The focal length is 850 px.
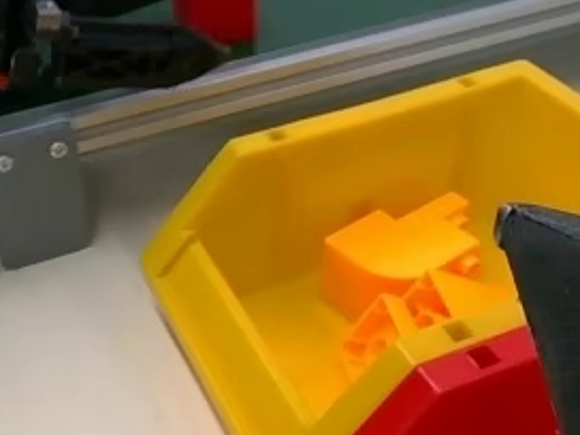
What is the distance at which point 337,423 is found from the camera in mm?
244

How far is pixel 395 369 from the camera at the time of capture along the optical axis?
0.236 m

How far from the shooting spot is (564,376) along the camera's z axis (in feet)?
0.319

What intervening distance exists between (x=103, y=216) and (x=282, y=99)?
0.329ft

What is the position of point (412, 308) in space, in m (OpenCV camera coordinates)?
(0.042, 0.032, 0.313)

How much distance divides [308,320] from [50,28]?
152 mm

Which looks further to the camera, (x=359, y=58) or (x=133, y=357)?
(x=359, y=58)

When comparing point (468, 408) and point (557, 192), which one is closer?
point (468, 408)

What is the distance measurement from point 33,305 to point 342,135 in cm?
14.7

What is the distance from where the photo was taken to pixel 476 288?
1.043 ft

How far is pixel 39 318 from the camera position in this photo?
0.343 metres

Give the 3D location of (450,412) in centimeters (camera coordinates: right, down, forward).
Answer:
(4.1, 5.1, 23.4)

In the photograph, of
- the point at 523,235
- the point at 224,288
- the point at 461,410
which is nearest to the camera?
the point at 523,235

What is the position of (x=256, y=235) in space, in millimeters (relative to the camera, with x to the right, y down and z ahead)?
(-14, 7, 334)

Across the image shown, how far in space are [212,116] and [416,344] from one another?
0.171m

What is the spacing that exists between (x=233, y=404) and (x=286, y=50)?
17.3 cm

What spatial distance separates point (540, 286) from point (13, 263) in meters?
0.300

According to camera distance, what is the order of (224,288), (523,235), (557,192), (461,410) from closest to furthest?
1. (523,235)
2. (461,410)
3. (224,288)
4. (557,192)

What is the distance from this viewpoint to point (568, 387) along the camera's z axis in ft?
0.316

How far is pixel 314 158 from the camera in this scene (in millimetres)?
326

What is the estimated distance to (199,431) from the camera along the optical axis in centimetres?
30.8

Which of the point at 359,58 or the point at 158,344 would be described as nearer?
the point at 158,344

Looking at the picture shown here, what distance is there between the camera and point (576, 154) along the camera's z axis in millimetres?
341
